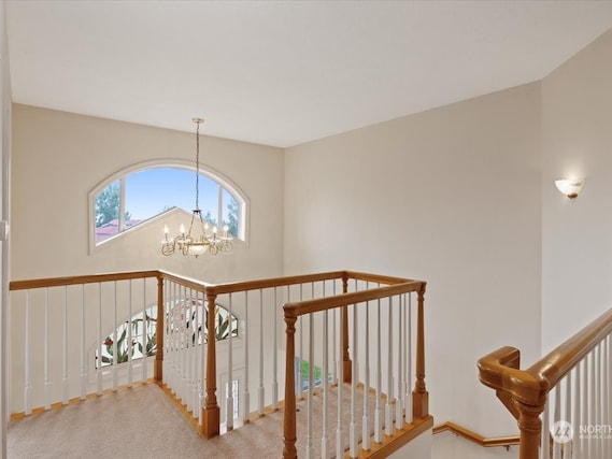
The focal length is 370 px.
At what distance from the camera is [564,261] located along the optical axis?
276 centimetres

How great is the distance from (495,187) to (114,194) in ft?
14.7

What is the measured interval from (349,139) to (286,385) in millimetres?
3792

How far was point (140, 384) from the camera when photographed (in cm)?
329

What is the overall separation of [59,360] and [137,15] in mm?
3856

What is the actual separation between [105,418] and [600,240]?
12.2 ft

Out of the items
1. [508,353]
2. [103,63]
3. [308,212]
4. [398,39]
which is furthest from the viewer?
[308,212]

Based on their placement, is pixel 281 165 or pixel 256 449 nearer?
pixel 256 449

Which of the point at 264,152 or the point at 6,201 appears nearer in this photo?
the point at 6,201

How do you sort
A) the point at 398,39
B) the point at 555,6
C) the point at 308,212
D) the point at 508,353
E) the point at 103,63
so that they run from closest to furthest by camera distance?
the point at 508,353 → the point at 555,6 → the point at 398,39 → the point at 103,63 → the point at 308,212

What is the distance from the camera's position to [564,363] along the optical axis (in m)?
1.12

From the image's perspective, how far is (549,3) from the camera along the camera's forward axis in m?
2.08

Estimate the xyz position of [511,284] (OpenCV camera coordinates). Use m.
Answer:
(1.89, 0.50, 3.28)

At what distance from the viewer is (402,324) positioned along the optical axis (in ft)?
8.49

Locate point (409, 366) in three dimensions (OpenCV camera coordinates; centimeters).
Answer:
(75, 99, 261)

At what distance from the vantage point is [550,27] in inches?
91.5

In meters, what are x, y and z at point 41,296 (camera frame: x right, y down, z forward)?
(-2.92, 0.74, 4.15)

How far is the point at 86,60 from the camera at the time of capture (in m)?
2.93

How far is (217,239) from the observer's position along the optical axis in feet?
15.4

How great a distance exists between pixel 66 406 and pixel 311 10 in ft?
11.1

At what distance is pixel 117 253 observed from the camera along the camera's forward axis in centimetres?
471

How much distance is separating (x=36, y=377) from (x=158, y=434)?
2521mm
